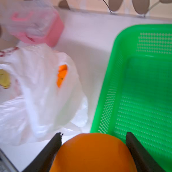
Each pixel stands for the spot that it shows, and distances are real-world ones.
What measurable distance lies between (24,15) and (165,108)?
0.645 meters

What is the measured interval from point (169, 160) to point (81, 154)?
29.7 centimetres

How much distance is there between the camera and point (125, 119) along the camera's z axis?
0.293m

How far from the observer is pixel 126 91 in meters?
0.316

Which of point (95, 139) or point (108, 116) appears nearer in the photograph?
point (95, 139)

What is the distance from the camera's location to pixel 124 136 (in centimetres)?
28.1

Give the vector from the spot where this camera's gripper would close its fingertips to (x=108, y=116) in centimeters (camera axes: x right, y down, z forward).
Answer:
(5.8, 3.2, 18.1)

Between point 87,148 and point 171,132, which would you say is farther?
point 171,132

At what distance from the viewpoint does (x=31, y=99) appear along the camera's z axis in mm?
195

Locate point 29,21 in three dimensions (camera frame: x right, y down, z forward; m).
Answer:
(-0.245, -0.262, 0.432)

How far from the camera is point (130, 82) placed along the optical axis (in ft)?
1.051

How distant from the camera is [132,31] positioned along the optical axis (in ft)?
0.965

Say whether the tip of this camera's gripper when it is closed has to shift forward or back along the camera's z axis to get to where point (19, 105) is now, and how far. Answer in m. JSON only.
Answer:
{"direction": "forward", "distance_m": 0.120}

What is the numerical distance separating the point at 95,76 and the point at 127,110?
0.525ft

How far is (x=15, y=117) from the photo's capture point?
8.69 inches

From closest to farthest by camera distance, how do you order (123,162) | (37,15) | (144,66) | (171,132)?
(123,162), (171,132), (144,66), (37,15)

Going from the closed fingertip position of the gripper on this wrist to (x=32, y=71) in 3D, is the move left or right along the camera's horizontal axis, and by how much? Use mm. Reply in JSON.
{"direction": "left", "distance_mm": 121}

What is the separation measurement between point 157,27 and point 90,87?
26.9cm

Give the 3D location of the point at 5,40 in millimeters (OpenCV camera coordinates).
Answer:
(-488, -261, 620)

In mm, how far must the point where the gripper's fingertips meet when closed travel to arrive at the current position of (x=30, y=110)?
150

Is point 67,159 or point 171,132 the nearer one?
point 67,159

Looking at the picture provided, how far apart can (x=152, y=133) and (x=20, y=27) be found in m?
0.622

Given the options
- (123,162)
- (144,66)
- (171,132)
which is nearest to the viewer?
(123,162)

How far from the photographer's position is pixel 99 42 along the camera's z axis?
421 mm

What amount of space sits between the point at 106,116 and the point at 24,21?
1.632 ft

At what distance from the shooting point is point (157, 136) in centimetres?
25.5

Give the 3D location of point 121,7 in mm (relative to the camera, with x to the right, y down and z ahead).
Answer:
(158, -325, 414)
